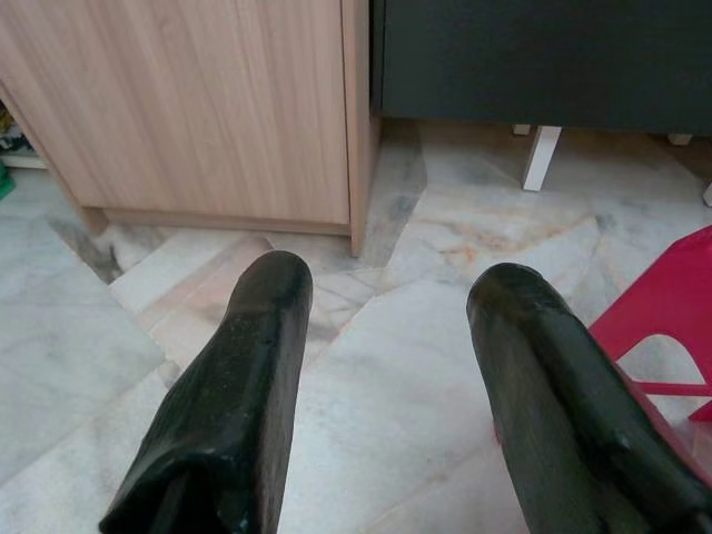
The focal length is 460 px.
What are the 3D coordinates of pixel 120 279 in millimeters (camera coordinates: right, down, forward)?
(-473, 21, 876)

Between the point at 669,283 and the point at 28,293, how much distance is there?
1019 mm

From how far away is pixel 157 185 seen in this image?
0.83 meters

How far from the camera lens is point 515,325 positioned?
80mm

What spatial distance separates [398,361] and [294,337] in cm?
69.3

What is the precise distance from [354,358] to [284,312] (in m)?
0.70

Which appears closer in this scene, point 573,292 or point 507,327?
point 507,327

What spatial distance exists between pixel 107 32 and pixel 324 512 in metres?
0.73

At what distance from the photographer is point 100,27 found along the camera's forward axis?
0.62 metres

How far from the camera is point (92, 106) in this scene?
72.0 cm

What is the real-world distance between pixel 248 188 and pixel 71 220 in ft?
1.56

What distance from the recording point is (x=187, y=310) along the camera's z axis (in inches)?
32.56

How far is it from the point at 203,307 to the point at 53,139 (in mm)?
389

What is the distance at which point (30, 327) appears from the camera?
808mm

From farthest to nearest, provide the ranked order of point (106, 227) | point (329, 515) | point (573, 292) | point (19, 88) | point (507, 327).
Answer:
point (106, 227) > point (573, 292) > point (19, 88) > point (329, 515) > point (507, 327)

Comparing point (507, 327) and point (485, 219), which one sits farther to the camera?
point (485, 219)

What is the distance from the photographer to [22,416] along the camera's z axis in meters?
0.70

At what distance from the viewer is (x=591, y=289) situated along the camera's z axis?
0.86 m

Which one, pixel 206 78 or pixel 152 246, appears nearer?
pixel 206 78

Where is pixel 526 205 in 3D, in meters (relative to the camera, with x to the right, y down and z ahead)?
(0.373, -0.145, 1.024)

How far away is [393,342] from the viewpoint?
78.4 cm

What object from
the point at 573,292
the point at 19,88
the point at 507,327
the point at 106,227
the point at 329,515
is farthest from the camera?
the point at 106,227

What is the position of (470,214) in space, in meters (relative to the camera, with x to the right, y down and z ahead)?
(0.239, -0.122, 1.005)
